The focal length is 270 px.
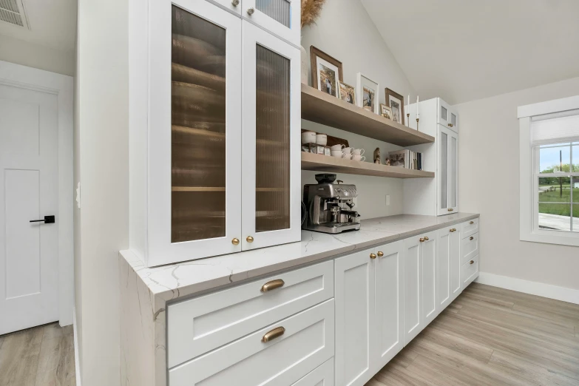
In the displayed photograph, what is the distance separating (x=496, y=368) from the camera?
70.4 inches

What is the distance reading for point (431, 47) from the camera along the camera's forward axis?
10.0 ft

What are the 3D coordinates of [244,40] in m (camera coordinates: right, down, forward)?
(-0.20, -0.69, 1.22)

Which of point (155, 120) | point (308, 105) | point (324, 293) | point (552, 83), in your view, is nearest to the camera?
point (155, 120)

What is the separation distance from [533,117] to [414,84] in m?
1.33

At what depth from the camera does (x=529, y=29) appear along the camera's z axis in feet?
8.52

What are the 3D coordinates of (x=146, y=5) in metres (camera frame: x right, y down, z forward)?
(-0.53, -0.69, 1.01)

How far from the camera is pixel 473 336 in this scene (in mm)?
2162

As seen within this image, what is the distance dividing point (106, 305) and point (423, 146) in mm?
3240

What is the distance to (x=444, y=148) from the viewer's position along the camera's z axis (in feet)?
10.3

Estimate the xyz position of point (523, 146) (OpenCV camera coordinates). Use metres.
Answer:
(2.61, -0.53, 3.04)

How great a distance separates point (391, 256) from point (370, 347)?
535 mm

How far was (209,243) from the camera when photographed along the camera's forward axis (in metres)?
1.13

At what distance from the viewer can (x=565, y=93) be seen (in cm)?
283

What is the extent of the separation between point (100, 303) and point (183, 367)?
721 millimetres

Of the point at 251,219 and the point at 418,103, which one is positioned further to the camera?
the point at 418,103

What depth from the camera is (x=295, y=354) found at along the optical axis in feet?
3.73

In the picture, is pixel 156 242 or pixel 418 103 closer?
pixel 156 242

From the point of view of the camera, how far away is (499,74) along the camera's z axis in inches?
119

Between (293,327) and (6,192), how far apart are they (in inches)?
102

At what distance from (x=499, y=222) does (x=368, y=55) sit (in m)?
2.48

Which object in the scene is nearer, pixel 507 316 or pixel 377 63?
pixel 507 316

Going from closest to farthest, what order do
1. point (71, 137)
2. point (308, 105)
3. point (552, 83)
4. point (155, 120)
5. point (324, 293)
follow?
point (155, 120), point (324, 293), point (308, 105), point (71, 137), point (552, 83)
